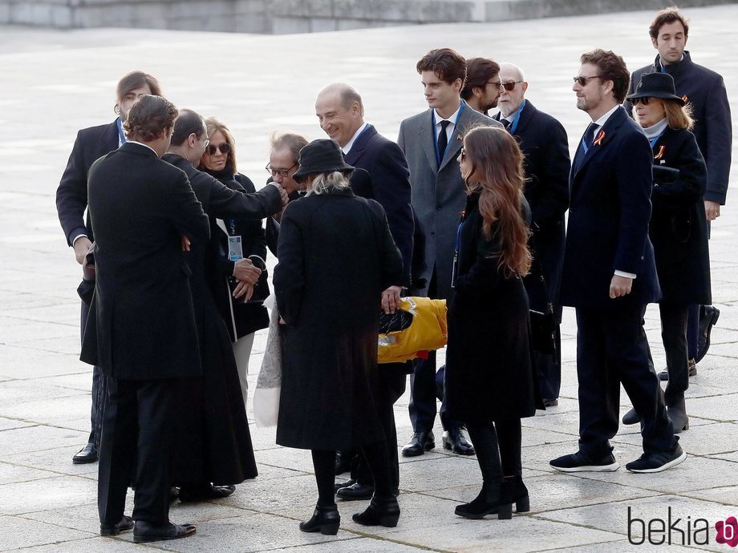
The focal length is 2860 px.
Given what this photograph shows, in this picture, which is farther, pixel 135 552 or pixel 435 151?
pixel 435 151

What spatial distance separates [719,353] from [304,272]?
21.5 feet

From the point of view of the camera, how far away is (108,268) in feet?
37.8

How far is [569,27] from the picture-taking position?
61.9 meters

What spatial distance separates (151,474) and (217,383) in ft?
3.07

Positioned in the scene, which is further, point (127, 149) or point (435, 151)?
point (435, 151)

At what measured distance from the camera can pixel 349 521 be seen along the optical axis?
38.7 ft

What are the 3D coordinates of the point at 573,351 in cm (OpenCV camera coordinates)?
(128, 47, 1783)

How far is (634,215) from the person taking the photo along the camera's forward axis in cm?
1277

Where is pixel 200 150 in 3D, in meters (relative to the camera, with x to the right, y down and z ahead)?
(-0.73, -0.55, 12.40)

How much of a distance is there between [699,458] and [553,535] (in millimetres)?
2310

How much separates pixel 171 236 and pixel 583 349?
2743 mm

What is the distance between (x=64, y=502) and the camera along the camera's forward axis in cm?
1254

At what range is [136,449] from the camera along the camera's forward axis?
11.9 m

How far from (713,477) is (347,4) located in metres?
57.9

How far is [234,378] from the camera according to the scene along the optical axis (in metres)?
12.7

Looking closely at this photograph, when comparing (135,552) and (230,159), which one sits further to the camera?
(230,159)

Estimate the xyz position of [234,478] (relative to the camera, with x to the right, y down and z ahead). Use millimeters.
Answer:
(-585, 882, 12478)

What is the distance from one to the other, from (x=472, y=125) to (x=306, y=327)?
282 centimetres

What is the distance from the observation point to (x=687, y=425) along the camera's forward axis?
1436cm

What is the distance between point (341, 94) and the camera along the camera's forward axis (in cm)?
1291
